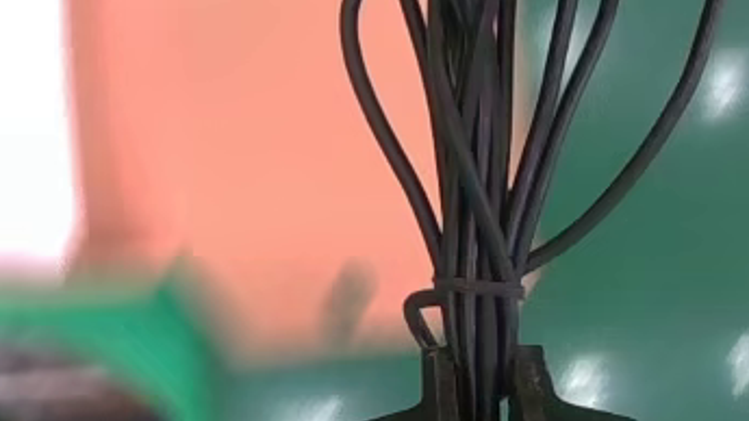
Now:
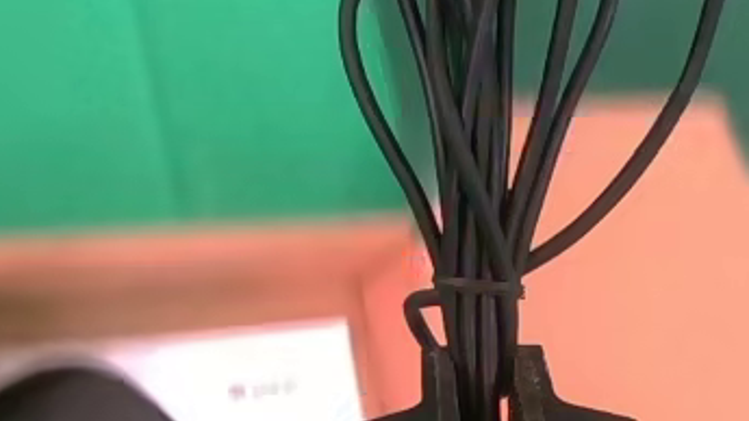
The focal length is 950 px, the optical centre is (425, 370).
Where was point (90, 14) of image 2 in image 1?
out of view
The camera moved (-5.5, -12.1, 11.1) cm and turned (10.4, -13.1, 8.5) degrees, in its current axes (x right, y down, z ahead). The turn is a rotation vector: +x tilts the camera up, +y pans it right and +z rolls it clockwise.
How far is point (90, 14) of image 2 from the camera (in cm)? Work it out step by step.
In image 1: out of view, so can't triangulate
Estimated depth: about 36.3 cm
